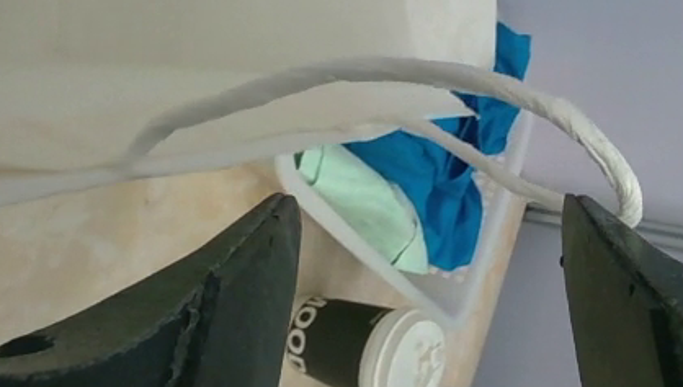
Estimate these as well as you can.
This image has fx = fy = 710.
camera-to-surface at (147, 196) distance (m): 0.488
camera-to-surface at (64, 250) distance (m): 0.446
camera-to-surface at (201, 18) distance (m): 0.342
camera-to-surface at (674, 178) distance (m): 0.852
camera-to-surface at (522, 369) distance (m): 1.047
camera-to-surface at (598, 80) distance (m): 0.708
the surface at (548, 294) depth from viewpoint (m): 1.070
